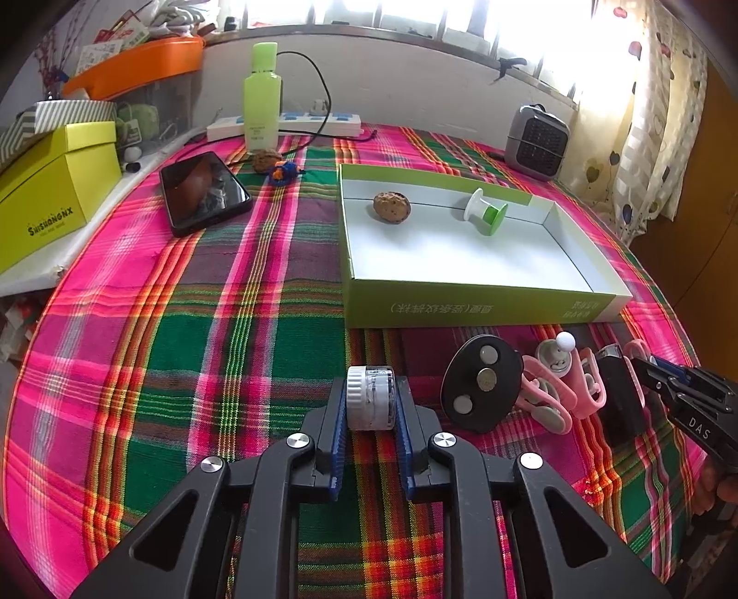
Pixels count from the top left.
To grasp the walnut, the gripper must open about three centimetres.
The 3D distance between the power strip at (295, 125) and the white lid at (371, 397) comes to forty-three centimetres.
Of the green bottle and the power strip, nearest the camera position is the green bottle.
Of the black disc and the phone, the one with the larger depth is the phone.
